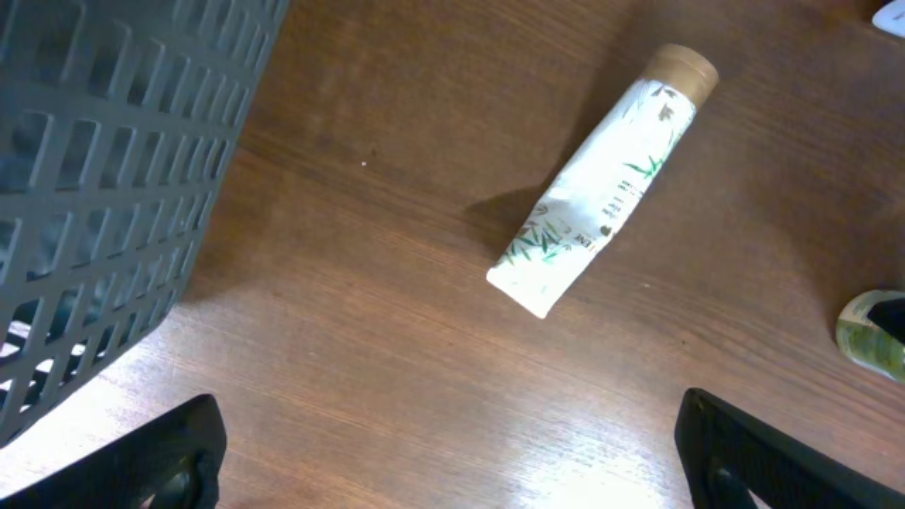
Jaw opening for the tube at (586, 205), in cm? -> In reality, the tube at (586, 205) is 5.9cm wide.
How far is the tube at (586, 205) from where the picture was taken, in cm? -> The camera sees the tube at (586, 205) at a depth of 33.5cm.
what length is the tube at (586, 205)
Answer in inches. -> Physically, the tube at (586, 205) is about 8.1in in length.
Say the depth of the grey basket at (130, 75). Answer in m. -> The range from the camera to the grey basket at (130, 75) is 0.179m.
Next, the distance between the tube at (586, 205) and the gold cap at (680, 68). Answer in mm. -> The distance from the tube at (586, 205) to the gold cap at (680, 68) is 109mm.
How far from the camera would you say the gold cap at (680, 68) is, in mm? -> The estimated depth of the gold cap at (680, 68) from the camera is 304mm.
